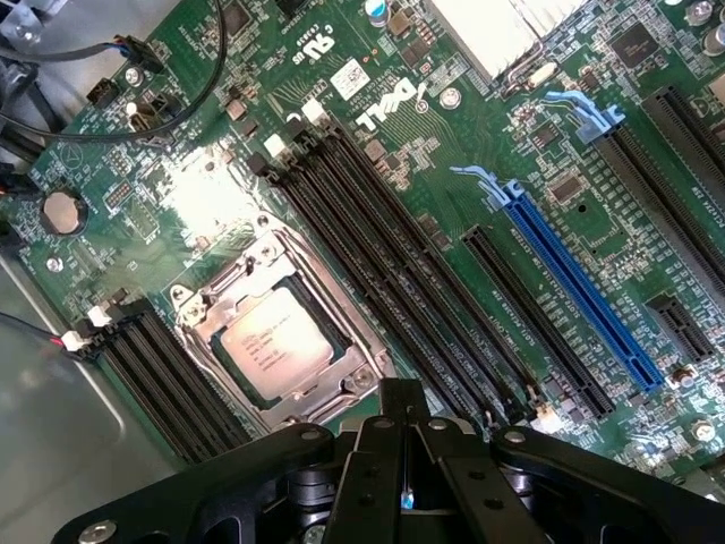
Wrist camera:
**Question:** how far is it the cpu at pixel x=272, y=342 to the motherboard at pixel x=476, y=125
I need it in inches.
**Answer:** 4.9 in.

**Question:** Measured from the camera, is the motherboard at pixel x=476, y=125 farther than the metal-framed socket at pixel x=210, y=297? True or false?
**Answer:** False.

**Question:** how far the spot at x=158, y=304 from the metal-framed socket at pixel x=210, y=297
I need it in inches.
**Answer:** 1.3 in.

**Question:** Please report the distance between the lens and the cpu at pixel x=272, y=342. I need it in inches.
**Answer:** 7.7 in.

